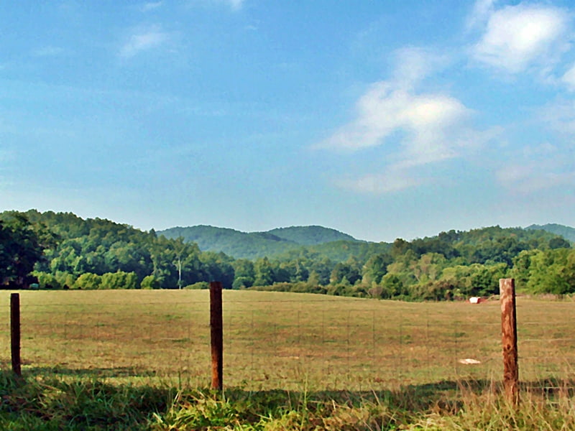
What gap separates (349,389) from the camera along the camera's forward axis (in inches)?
297

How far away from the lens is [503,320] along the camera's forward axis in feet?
18.7

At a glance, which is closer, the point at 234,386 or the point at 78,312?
the point at 234,386

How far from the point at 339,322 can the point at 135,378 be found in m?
20.0

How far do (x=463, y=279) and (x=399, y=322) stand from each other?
20055mm

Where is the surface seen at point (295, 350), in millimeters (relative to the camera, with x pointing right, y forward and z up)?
(268, 18938, -4370)

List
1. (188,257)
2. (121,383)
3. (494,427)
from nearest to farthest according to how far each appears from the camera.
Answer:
(494,427) → (121,383) → (188,257)

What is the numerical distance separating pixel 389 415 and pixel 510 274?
49714 mm

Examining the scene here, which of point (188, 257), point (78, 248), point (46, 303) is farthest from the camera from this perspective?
point (78, 248)

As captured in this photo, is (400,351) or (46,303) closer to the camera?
(400,351)

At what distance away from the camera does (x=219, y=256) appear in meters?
59.7

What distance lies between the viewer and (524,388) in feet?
24.8

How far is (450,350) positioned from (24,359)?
13115mm

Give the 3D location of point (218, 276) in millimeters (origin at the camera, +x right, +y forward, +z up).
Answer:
(-6450, 54875, -5775)

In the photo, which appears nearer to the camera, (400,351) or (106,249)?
(400,351)

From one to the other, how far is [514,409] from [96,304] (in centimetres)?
2996

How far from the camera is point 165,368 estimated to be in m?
12.5

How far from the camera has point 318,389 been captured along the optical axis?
6.80 m

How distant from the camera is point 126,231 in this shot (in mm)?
69938

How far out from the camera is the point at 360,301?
140 feet

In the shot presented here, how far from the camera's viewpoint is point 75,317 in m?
26.2

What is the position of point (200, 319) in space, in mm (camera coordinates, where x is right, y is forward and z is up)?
(-4435, 29656, -5275)

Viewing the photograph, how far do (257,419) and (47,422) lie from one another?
2.17 m
